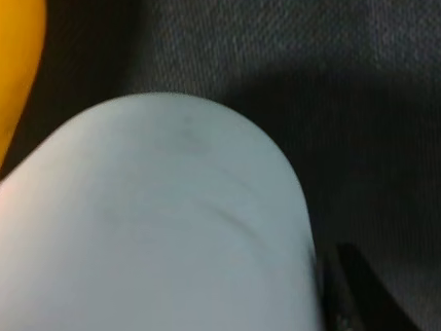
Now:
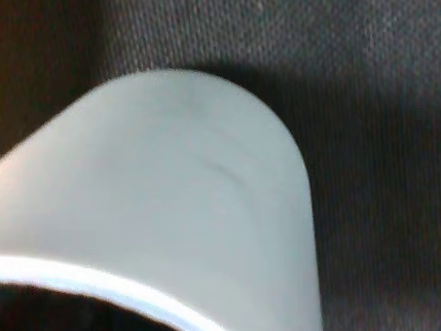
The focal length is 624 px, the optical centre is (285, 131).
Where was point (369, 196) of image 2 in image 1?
[372, 147]
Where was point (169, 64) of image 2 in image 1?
[198, 34]
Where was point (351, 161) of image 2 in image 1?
[356, 115]
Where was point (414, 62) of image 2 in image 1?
[411, 27]
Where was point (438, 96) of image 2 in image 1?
[432, 57]
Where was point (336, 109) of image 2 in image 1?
[343, 69]
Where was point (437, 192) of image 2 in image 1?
[432, 143]
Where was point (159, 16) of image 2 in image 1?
out of view
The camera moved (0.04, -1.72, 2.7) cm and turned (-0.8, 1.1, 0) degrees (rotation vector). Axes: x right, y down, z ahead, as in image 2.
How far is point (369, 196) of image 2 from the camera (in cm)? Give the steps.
Match in image 1: (372, 147)
Lens distortion: small
With the camera's turn undone = (372, 147) rotated by (0.8, -1.1, 0) degrees = (360, 138)
Shift in y = 138 − 196 = -58 px
Pixels from centre = 138 − 131 = 7 px
Depth = (focal length × move down − pixels from centre × move ahead) ÷ shift = (624 × (-1.72) − 7 × 2.7) ÷ (-58) = (-1073.28 − 18.9) ÷ (-58) = -1092.18 ÷ (-58) = 18.8 cm
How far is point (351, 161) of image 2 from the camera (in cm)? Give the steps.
Match in image 1: (356, 115)
Lens distortion: small
With the camera's turn undone = (356, 115) rotated by (0.8, -1.1, 0) degrees = (344, 106)
Shift in y = 106 − 161 = -55 px
Pixels from centre = 106 − 131 = -25 px
Depth = (focal length × move down − pixels from centre × move ahead) ÷ shift = (624 × (-1.72) − (-25) × 2.7) ÷ (-55) = (-1073.28 − (-67.5)) ÷ (-55) = -1005.78 ÷ (-55) = 18.3 cm
